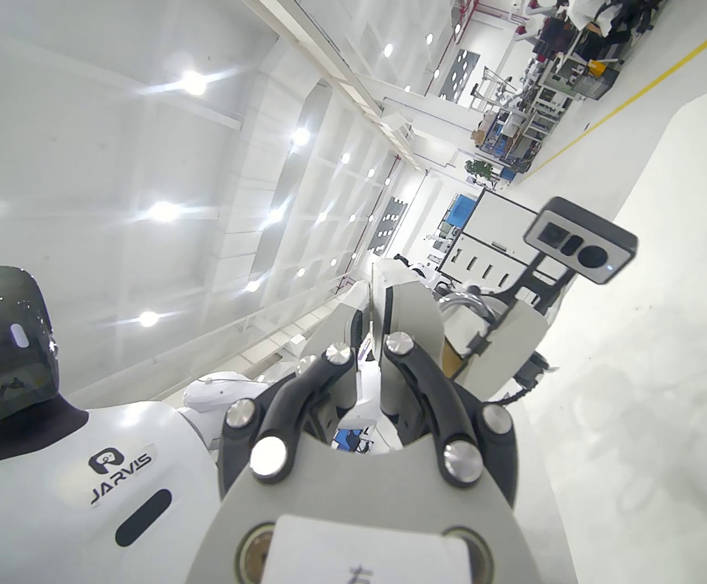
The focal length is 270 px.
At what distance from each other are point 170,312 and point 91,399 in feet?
4.588

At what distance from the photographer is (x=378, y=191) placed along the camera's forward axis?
21.440 ft

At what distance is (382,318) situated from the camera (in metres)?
0.104

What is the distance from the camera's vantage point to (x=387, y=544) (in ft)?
0.144

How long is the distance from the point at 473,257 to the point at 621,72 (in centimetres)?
327.8

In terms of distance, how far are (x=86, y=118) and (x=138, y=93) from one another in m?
0.474

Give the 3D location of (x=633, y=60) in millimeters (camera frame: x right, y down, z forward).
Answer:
(3106, -2511, 2649)

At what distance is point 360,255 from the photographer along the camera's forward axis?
6.788 metres

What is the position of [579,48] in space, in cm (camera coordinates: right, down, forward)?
(292.1, -310.1, 322.4)

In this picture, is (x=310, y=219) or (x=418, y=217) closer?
(x=310, y=219)

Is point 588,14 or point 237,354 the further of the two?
point 237,354

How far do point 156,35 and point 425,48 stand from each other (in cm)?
514.2

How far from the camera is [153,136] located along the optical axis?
2.379 meters

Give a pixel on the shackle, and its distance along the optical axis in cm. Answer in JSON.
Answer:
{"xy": [465, 302], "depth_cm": 18.6}

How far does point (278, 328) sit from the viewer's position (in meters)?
5.700

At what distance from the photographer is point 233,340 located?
4.781 metres

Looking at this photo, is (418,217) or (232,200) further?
(418,217)

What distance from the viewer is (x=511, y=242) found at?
216.7cm
